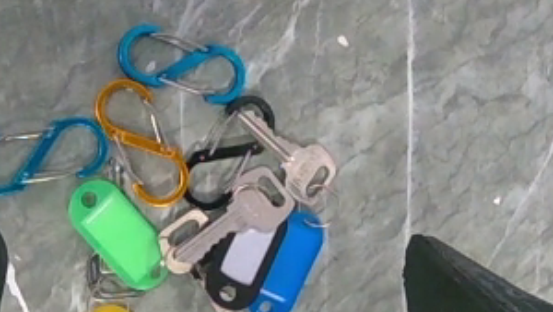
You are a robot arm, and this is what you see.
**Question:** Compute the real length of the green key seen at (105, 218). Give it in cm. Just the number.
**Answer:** 4.9

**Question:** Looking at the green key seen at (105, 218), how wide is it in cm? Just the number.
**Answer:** 2.1

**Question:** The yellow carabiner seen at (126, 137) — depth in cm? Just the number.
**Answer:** 27.4

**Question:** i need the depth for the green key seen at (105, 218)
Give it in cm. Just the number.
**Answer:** 27.2

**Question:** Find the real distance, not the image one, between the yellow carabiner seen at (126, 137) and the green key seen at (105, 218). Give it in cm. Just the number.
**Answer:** 3.1

